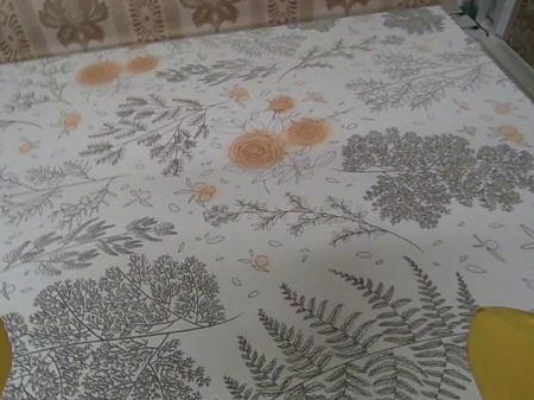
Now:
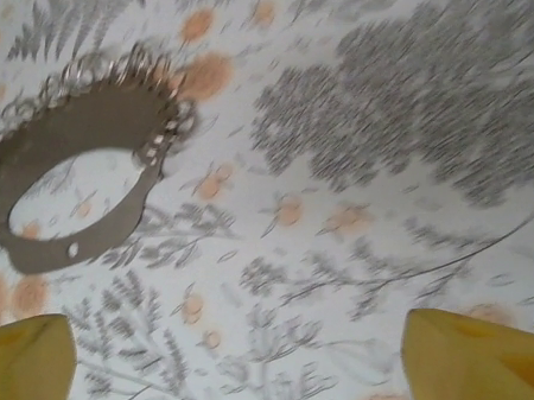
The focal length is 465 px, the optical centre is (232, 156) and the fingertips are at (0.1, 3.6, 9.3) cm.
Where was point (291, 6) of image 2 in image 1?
[7, 255]
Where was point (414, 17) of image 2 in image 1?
[104, 277]
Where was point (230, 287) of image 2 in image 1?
out of view
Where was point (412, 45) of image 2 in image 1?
[98, 301]
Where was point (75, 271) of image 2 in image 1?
out of view
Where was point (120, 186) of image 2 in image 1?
out of view
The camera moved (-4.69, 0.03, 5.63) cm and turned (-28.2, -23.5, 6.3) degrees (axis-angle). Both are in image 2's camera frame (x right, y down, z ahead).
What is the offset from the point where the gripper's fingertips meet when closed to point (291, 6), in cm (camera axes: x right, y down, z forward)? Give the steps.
Match in image 1: (7, 255)
Lens distortion: small
With the camera's turn undone = (7, 255) rotated by (28.2, 23.5, -6.3) degrees = (213, 32)
Shift in x = 213 − 291 = -78 px
Pixels from centre = 213 − 232 = -19 px
Depth = (focal length × move right − pixels from centre × move ahead) / shift = (465 × (-4.69) − (-19) × 5.63) / (-78) = (-2180.85 − (-106.97)) / (-78) = -2073.88 / (-78) = 26.6 cm
Right of the camera = (x − centre x) × depth / focal length = (291 − 232) × 26.6 / 465 = 3.4 cm
Down from the camera = (y − centre y) × depth / focal length = (6 − 156) × 26.6 / 465 = -8.6 cm
From the fingertips = (right, down, depth) − fingertips = (3.4, -8.6, 26.6) − (0.1, 3.6, 9.3) = (3.3, -12.2, 17.3) cm
Between the fingers? no
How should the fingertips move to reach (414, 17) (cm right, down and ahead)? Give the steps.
Match in image 1: (104, 277)
Lens distortion: small
With the camera's turn undone = (104, 277) rotated by (28.2, 23.5, -6.3) degrees = (303, 43)
Shift in x = 303 − 414 = -111 px
Pixels from centre = 303 − 232 = 71 px
Depth = (focal length × move right − pixels from centre × move ahead) / shift = (465 × (-4.69) − 71 × 5.63) / (-111) = (-2180.85 − 399.73) / (-111) = -2580.58 / (-111) = 23.2 cm
Right of the camera = (x − centre x) × depth / focal length = (414 − 232) × 23.2 / 465 = 9.1 cm
Down from the camera = (y − centre y) × depth / focal length = (17 − 156) × 23.2 / 465 = -6.9 cm
From the fingertips = (right, down, depth) − fingertips = (9.1, -6.9, 23.2) − (0.1, 3.6, 9.3) = (9.0, -10.5, 13.9) cm
Between the fingers? no
